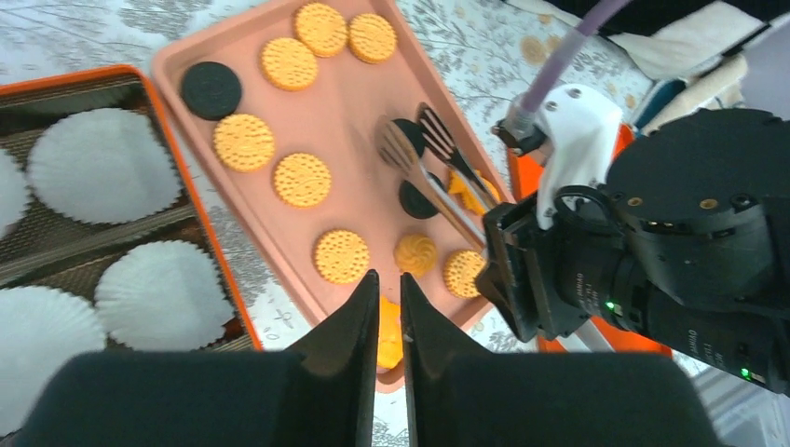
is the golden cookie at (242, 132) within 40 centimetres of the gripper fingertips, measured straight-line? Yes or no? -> yes
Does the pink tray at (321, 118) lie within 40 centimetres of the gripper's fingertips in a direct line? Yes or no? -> yes
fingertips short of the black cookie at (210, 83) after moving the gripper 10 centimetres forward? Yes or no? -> yes
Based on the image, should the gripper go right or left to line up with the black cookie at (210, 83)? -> left
